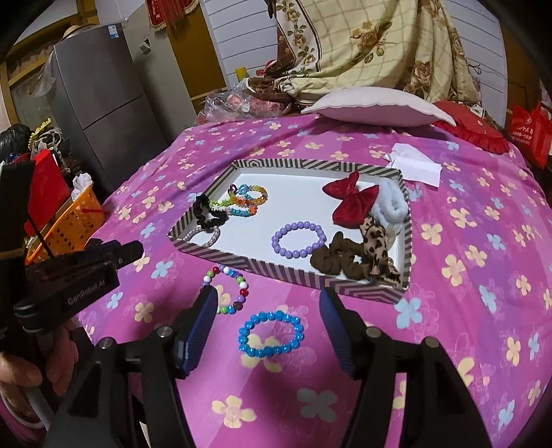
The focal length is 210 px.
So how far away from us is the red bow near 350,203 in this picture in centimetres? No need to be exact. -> 29
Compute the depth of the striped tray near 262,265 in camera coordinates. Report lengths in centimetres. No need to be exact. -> 24
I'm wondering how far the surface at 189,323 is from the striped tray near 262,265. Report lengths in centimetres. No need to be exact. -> 15
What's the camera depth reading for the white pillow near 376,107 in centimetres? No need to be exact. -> 41
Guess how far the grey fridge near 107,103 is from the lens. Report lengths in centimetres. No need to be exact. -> 83
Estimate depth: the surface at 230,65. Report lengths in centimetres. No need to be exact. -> 99
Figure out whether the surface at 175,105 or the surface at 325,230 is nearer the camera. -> surface at 325,230
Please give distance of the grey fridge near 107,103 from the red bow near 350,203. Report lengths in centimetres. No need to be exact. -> 145
